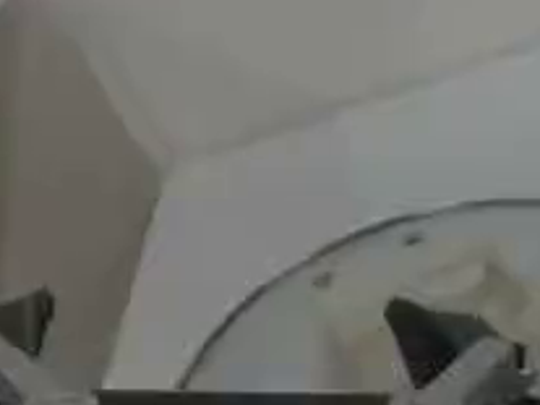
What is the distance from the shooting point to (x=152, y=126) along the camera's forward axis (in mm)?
724

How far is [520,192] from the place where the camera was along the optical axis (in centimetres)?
52.5

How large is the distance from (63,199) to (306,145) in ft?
0.751

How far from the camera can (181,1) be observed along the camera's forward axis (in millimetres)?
670

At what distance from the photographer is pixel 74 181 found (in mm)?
749

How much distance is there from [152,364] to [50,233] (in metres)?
0.304

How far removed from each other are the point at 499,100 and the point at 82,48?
1.073 feet

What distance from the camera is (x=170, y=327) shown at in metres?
0.532

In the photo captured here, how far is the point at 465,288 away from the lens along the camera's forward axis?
387mm

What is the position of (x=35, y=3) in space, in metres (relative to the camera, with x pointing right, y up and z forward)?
(-0.191, 0.160, 0.670)

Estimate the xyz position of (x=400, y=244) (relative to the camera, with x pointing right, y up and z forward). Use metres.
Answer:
(0.073, -0.022, 0.510)

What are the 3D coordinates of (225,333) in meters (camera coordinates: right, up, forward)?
(-0.026, -0.072, 0.494)

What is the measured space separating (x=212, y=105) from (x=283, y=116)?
0.059 metres

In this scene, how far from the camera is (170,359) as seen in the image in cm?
50.6

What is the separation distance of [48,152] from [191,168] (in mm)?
129

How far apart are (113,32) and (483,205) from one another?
0.330m

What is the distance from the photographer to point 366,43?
0.685 meters

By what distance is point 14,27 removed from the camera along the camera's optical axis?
2.231 ft
